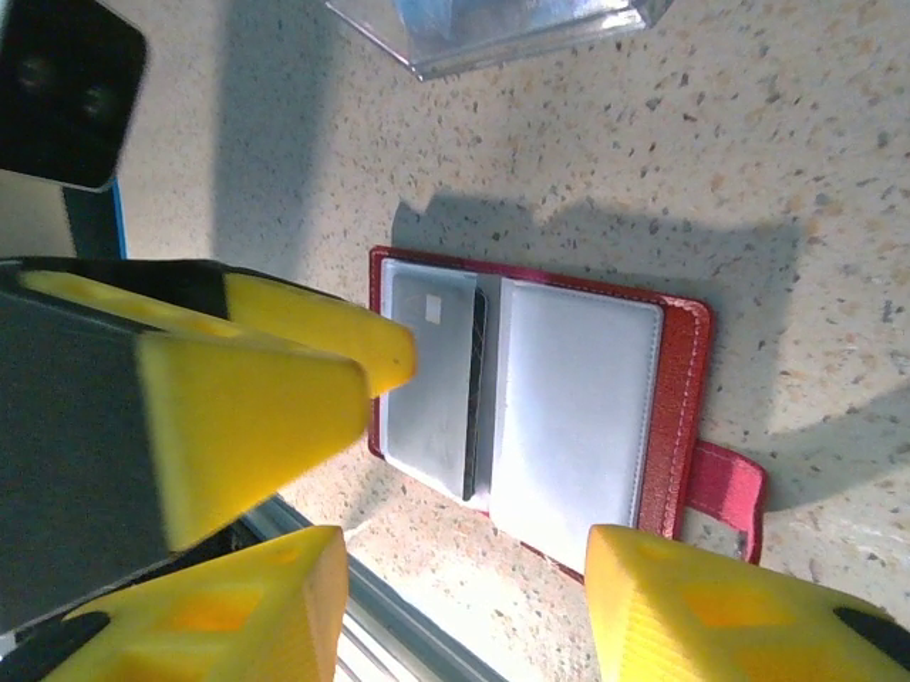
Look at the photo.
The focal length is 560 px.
Which direction and how far sideways to align the fingertips with the grey card located at (434, 372)?
0.011 m left
Approach-axis distance from fingertips to the grey card located at (434, 372), please.
(A) 0.130 m (B) 0.073 m (C) 0.418 m (D) 0.233 m
(A) 0.130 m
